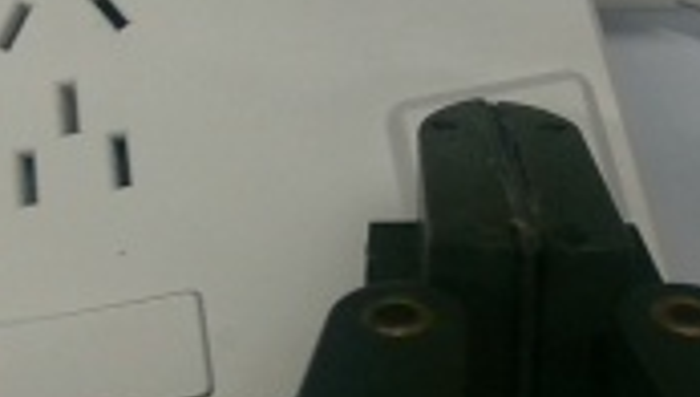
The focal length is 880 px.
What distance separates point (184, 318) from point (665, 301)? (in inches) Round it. 3 inches
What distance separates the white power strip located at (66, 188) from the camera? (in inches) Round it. 5 inches
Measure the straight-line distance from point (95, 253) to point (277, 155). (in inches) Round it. 1 inch
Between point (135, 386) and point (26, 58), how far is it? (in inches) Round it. 2 inches
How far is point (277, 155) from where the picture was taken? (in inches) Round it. 5 inches
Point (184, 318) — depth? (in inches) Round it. 5 inches
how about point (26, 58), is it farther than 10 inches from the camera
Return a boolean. false
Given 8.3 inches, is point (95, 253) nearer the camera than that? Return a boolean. true
